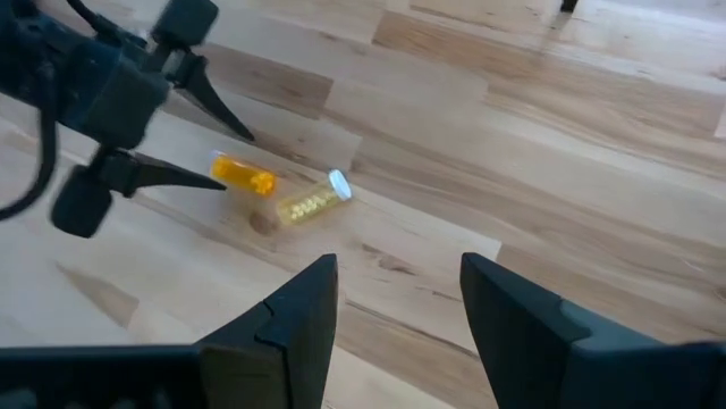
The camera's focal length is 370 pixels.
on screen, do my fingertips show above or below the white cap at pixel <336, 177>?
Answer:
below
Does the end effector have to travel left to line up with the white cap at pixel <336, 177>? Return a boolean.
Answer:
true
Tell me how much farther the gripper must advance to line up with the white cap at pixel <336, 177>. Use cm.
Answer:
20.5 cm
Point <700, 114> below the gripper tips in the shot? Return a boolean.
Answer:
false
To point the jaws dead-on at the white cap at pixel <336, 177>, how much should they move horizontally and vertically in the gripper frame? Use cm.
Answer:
4.0 cm left; 3.3 cm down
